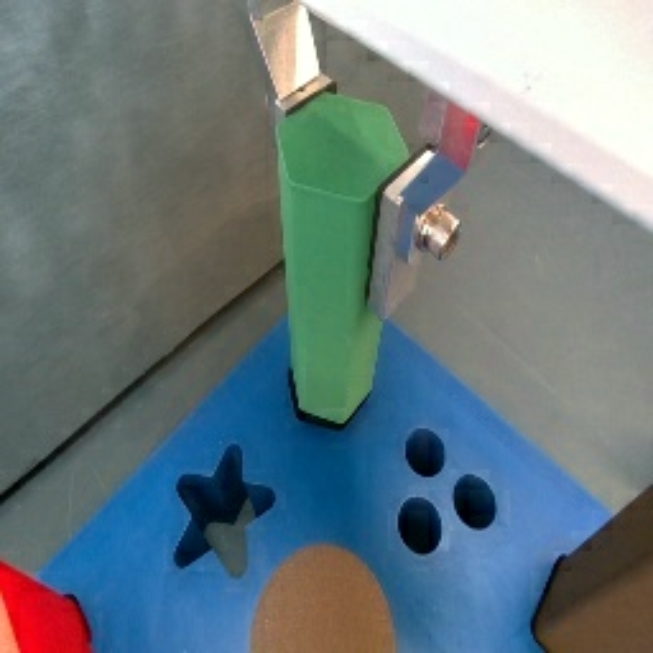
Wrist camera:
Now find how far the point at (x=108, y=62) is from the point at (x=266, y=286). I need it in mm. Reply in plain English. In the real scene, the point at (x=266, y=286) and the point at (x=108, y=62) are separated by 151 millimetres, point to point.
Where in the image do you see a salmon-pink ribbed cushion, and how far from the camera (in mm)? This photo doesn't show any salmon-pink ribbed cushion.
Estimate, in the real 3D scene, the distance from the blue board at (x=508, y=473) to the point at (x=144, y=187). I need it in mm. Reply in plain English. The blue board at (x=508, y=473) and the point at (x=144, y=187) sit about 251 millimetres from each other.
Find the real distance, not the image one, between the point at (x=103, y=235) and the point at (x=62, y=309). I need it in mm. Reply in plain English. As the crow flies, the point at (x=103, y=235) to the point at (x=62, y=309) is 42 millimetres.
